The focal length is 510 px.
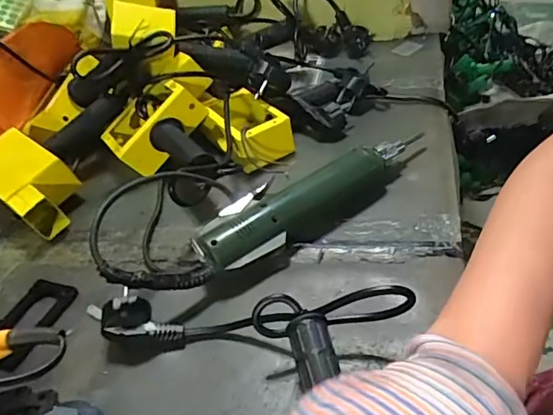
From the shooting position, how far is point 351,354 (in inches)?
14.04

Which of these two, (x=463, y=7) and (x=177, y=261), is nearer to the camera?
(x=177, y=261)

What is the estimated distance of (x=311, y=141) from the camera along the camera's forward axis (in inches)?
22.02

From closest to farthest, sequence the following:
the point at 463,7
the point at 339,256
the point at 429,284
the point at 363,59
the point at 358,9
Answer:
the point at 429,284
the point at 339,256
the point at 363,59
the point at 358,9
the point at 463,7

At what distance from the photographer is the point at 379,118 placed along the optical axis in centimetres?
57.8

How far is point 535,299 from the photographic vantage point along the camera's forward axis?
24.0 centimetres

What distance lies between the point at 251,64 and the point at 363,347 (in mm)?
346

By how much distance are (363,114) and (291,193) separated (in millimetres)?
194

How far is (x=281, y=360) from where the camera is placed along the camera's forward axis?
0.363 meters

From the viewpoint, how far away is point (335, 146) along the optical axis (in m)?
0.551

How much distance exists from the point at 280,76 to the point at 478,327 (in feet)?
1.289

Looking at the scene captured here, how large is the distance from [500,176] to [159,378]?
1.402m

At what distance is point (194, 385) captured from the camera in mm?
366

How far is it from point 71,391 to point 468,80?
4.493 ft

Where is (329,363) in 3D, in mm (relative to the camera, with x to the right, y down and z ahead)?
(33, 94, 305)

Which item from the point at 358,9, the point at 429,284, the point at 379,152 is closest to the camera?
the point at 429,284

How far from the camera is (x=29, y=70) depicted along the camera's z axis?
24.68 inches

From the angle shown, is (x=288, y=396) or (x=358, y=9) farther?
(x=358, y=9)

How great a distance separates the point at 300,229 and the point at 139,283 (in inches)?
5.52

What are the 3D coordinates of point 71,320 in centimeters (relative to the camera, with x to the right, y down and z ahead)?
(-16.4, 9.1, 43.2)

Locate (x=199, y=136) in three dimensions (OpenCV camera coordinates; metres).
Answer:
(-0.086, -0.081, 0.592)

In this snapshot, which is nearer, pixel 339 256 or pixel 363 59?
pixel 339 256

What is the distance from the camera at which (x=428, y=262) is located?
1.327ft
